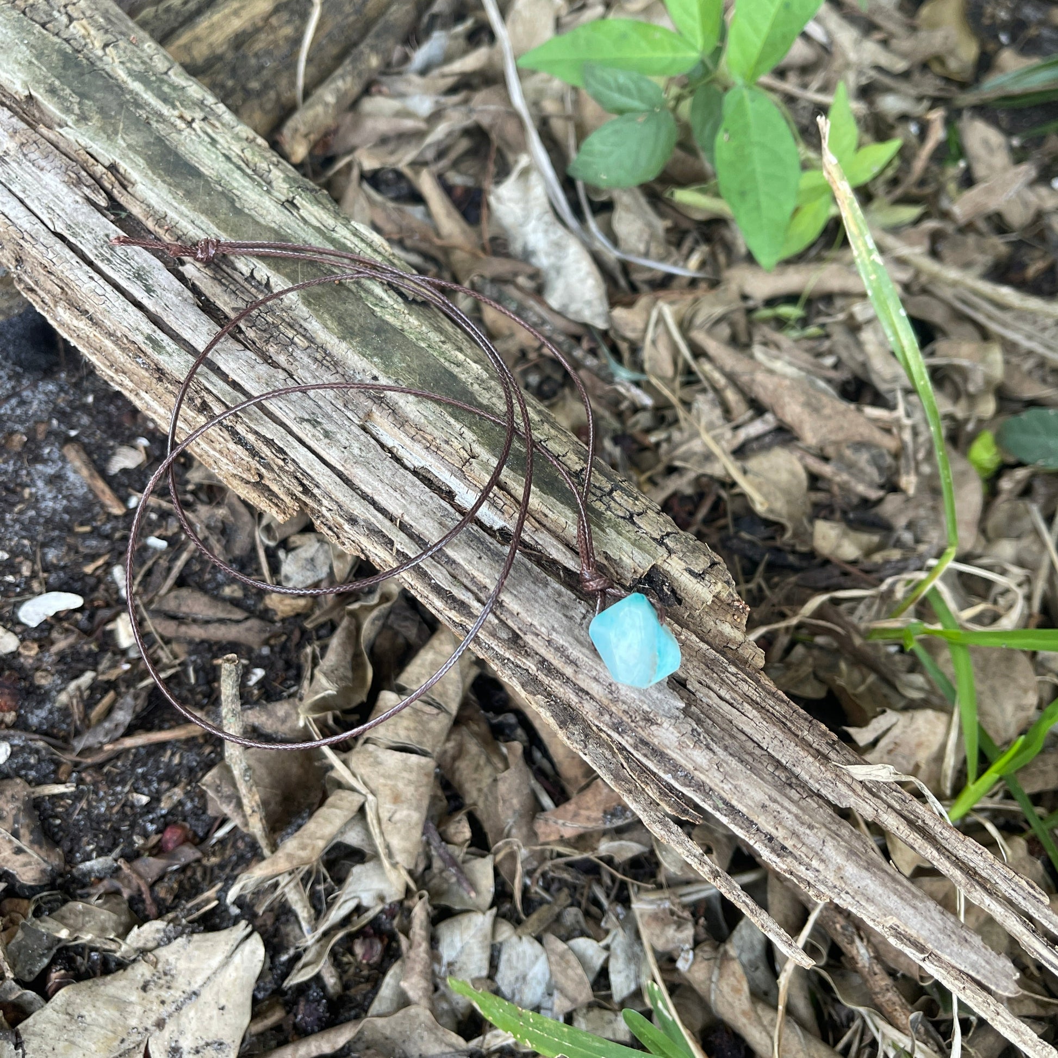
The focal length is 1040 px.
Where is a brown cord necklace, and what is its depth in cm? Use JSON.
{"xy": [434, 295], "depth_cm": 30.6}
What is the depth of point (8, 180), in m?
0.307
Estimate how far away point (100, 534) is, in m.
0.334
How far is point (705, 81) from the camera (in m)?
0.359
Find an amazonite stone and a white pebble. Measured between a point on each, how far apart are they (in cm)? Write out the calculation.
Amazonite stone: at (635, 642), depth ≈ 26.0 cm
White pebble: at (48, 607), depth ≈ 32.4 cm
Offset in the image plane ≈ 17.7 cm
Depth offset = 32.4 - 26.0 = 6.4 cm
Straight-line distance = sqrt(offset in the image plane^2 + depth offset^2) = sqrt(17.7^2 + 6.4^2) = 18.8 cm
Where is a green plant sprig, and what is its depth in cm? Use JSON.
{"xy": [896, 343], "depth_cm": 32.2}
